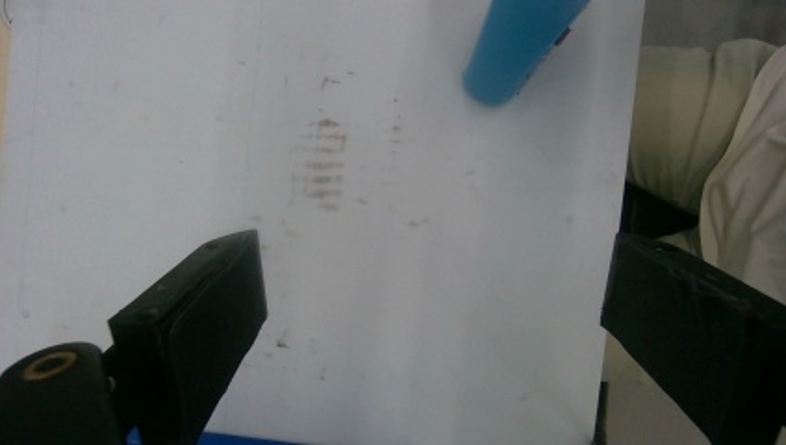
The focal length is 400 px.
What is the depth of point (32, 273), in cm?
33.4
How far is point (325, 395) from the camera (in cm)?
32.9
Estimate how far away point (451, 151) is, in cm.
32.1
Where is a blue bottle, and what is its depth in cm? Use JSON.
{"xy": [527, 23], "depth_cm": 19.7}
